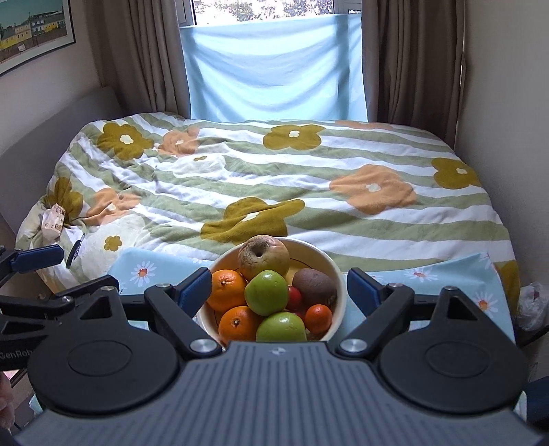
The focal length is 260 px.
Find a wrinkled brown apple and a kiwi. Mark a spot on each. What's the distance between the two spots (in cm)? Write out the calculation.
Wrinkled brown apple: pixel (264, 253), depth ≈ 33.4 cm
Kiwi: pixel (317, 288), depth ≈ 31.2 cm
Offset across the image ≈ 8.1 cm
Depth offset = 33.4 - 31.2 = 2.2 cm
Straight-line distance = sqrt(offset across the image^2 + depth offset^2) = sqrt(8.1^2 + 2.2^2) = 8.4 cm
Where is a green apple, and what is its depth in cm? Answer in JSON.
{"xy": [266, 293], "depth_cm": 27.0}
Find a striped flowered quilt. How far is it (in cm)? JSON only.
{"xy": [384, 197], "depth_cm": 75.3}
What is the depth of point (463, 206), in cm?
65.6
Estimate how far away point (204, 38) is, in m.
1.253
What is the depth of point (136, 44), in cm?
112.8
